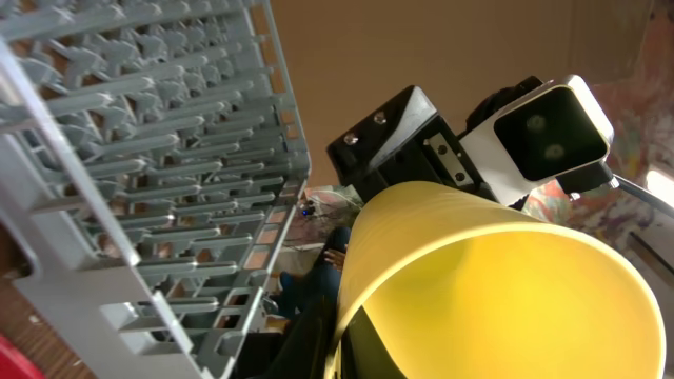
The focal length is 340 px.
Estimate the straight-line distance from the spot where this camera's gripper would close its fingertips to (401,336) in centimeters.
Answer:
4.7

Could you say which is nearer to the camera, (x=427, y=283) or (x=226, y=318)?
(x=427, y=283)

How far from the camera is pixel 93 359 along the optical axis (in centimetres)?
28.5

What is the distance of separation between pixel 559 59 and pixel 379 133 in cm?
70.7

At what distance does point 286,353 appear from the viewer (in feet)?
0.21

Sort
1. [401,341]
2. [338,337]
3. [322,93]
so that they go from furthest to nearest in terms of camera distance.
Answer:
[322,93] > [401,341] > [338,337]

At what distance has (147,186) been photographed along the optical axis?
0.38m

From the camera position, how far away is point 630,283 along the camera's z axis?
0.07 meters

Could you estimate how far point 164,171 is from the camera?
38.4 centimetres

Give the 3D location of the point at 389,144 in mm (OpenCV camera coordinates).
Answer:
(27, -24, 182)

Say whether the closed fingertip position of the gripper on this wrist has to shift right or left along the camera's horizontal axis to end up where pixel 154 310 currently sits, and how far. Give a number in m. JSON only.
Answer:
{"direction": "left", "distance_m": 0.143}

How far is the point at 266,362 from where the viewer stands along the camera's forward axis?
1.492ft

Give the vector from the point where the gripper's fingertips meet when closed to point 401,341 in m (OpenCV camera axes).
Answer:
(0.025, 0.023, 0.032)

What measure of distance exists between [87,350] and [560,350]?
33.7 cm

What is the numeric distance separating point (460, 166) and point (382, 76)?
2.066ft

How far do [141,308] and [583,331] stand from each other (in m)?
0.29

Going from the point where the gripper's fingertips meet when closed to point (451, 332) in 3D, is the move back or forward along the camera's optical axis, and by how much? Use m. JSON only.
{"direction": "forward", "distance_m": 0.032}

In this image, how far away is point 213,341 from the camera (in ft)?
1.10

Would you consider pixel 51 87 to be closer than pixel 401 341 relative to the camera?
No

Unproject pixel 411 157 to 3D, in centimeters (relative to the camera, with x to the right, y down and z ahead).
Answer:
(4.1, -1.9, 19.1)

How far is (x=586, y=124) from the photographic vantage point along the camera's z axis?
0.16 metres

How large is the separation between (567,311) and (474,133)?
0.12 m

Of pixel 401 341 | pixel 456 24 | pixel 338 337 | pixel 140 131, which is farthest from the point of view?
pixel 456 24

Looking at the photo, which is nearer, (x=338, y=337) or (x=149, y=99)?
(x=338, y=337)

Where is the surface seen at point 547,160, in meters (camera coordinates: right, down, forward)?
(0.110, -0.016, 0.179)

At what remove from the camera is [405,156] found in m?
0.19

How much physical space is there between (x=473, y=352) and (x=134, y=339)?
270 mm
